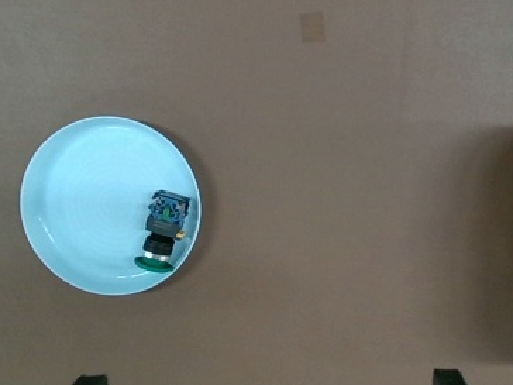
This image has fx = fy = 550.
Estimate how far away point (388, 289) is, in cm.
57.8
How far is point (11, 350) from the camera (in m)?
0.594
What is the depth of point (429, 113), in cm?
55.5
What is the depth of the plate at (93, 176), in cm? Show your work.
Actual span ≈ 18.5 cm
Opposite edges: (20, 205), (200, 205)
Apparent span = 200 − 20 = 180 px
Depth = focal length × actual span / apparent span = 550 × 18.5 / 180 = 56.5 cm
